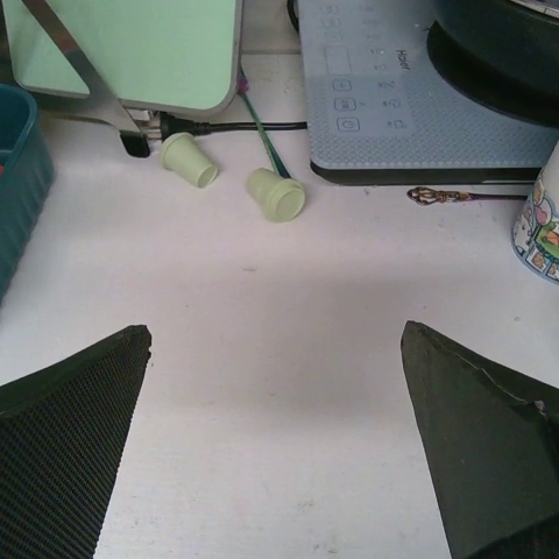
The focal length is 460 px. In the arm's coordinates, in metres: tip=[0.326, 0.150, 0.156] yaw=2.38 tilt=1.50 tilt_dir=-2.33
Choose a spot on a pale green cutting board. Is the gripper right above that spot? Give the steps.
Pale green cutting board: pixel (164, 52)
Spot straight below the gripper: (277, 458)
Gap right in the image ≈ -0.081 m
Gap up in the image ≈ 0.278 m
Image right, in the arm's axes = (cos(yaw), sin(yaw)) = (cos(2.38), sin(2.38)) = (-0.724, 0.690)
Image up, in the arm's axes = (-sin(yaw), cos(yaw)) = (-0.690, -0.724)
Move = gap right · image right + gap up · image up = -0.081 · (-0.724, 0.690) + 0.278 · (-0.690, -0.724) = (-0.133, -0.257) m
Goal = tip + move = (0.326, 0.150) + (-0.133, -0.257) = (0.193, -0.107) m
Length of the move = √((-0.133)² + (-0.257)²) = 0.289 m
Lined up (within 0.02 m)? 0.289 ≥ 0.02, so no
